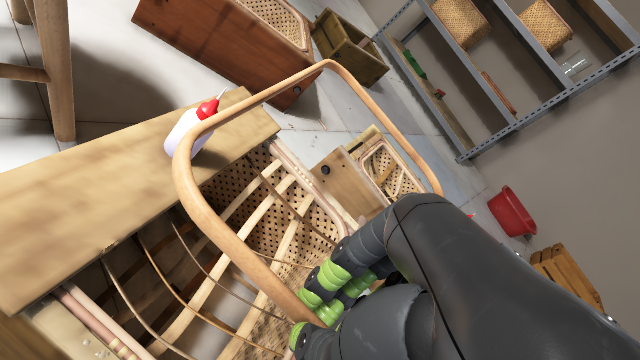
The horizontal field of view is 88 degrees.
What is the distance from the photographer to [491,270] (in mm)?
85

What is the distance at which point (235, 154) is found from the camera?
1.535ft

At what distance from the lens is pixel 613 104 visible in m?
2.20

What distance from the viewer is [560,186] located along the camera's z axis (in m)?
2.41

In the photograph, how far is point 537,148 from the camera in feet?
8.09

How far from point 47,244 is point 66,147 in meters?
0.37

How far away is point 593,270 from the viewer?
2.35 meters

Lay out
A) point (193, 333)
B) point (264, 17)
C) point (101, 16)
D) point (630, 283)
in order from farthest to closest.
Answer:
point (630, 283), point (264, 17), point (101, 16), point (193, 333)

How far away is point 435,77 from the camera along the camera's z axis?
2831 millimetres

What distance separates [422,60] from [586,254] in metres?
1.93

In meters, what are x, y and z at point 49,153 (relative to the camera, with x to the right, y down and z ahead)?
(-0.428, -0.042, 0.526)

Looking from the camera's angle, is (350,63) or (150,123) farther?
(350,63)

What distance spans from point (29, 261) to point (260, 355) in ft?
0.93

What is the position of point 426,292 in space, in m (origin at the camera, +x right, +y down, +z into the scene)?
(0.032, 0.034, 0.101)

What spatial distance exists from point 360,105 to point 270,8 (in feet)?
2.26

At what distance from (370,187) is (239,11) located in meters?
0.54

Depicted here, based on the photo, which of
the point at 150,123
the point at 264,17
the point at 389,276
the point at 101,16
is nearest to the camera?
the point at 389,276

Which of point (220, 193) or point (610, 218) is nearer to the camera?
point (220, 193)

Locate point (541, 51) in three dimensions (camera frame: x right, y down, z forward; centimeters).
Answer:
(135.2, -78.4, 203.1)

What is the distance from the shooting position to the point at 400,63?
253.6 cm

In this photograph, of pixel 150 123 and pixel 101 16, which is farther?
pixel 101 16

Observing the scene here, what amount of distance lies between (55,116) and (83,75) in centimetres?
17.6

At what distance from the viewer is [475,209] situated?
2045 millimetres
